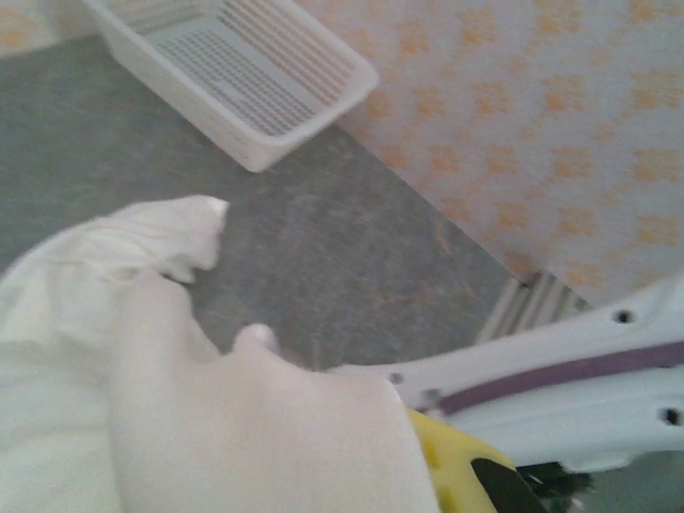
how far behind pixel x=110, y=198, depth-wise, is pixel x=262, y=100?
a. 28 inches b. 6 inches c. 13 inches
b. 6 inches

Less than 10 inches between the lens and pixel x=217, y=42?
a. No b. Yes
a. No

Now determine: pixel x=322, y=41 or pixel x=326, y=115, which is farther from the camera?
a. pixel x=322, y=41 b. pixel x=326, y=115
a. pixel x=322, y=41

Depth to pixel x=197, y=72, please.
a. 40 inches b. 10 inches c. 16 inches d. 25 inches
d. 25 inches

Taking 50 inches as the threshold, is pixel x=378, y=21 beyond it from the camera?
a. No b. Yes
a. No

